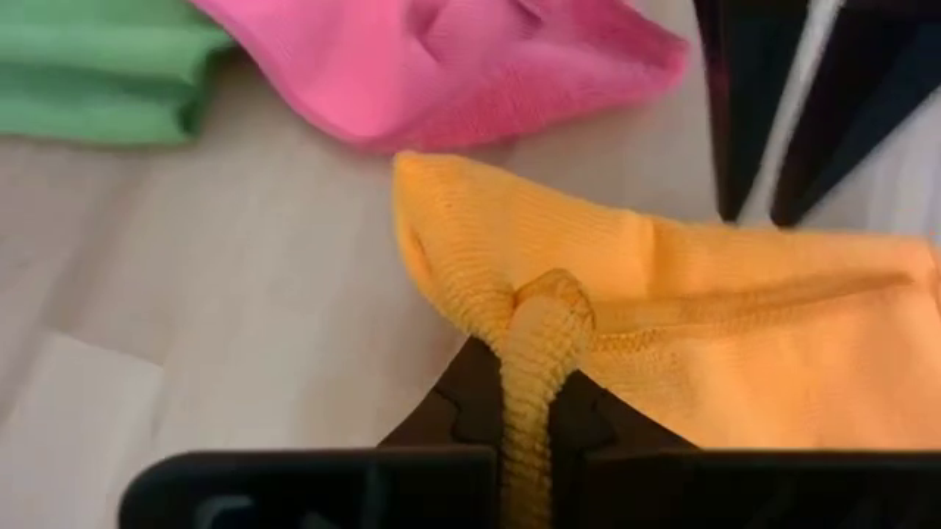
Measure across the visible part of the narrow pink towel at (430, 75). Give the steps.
Physical size ~ 15.0 cm
Edges: (266, 75), (680, 75)
Size in pixels = 680 - 266 = 414 px
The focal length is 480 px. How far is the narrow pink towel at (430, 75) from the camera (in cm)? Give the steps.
Depth = focal length * physical size / size in pixels = 480 * 15.0 / 414 = 17.4 cm
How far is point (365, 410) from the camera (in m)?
0.16
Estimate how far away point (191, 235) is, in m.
0.17
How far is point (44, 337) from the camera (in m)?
0.16
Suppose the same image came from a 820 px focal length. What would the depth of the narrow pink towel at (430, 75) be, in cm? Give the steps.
Depth = focal length * physical size / size in pixels = 820 * 15.0 / 414 = 29.7 cm
